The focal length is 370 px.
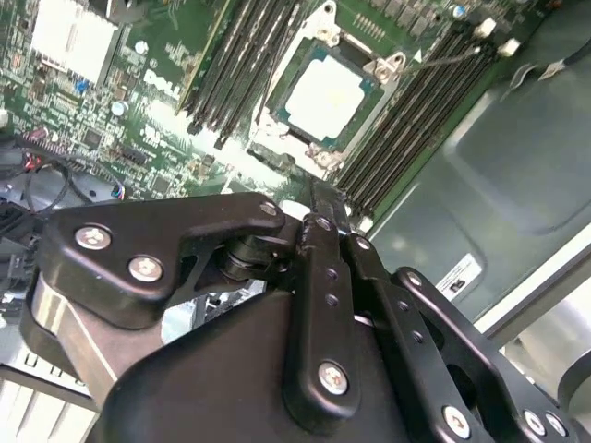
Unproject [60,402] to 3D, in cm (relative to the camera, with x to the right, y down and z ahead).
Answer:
(-28.9, 22.7, 44.6)

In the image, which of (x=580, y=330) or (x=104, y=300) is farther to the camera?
(x=580, y=330)

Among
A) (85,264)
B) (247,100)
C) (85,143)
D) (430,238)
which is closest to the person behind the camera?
(85,264)

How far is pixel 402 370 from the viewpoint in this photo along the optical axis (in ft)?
0.248

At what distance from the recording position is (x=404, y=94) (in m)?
0.252

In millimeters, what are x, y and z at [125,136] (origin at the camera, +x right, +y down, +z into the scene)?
(-126, -62, 270)

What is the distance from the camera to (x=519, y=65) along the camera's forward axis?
23.4cm

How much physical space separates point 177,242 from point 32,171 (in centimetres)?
25.8

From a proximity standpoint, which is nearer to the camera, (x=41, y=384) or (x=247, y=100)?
(x=247, y=100)

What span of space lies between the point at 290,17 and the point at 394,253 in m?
0.172

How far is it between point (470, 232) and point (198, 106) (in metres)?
0.193

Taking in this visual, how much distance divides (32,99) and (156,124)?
88 millimetres

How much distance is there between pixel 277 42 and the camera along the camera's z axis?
23.8 centimetres

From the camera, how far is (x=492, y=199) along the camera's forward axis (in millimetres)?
198

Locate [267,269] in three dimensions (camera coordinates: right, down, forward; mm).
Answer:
(-8, 16, 115)

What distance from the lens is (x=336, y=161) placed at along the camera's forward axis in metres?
0.275

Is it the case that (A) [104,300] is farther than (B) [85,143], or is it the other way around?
(B) [85,143]

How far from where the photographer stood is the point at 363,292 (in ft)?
0.345

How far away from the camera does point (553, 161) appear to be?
0.175 meters

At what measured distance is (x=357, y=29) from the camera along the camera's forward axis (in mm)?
234

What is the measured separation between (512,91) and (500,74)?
19mm

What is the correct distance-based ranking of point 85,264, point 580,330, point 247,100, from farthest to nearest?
point 580,330 > point 247,100 > point 85,264
